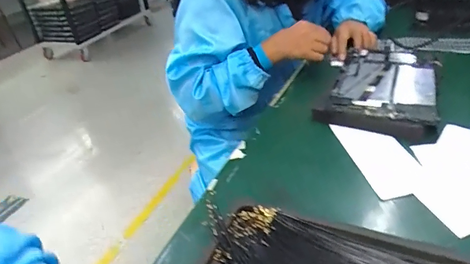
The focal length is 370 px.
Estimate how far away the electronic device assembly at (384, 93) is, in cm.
60.9
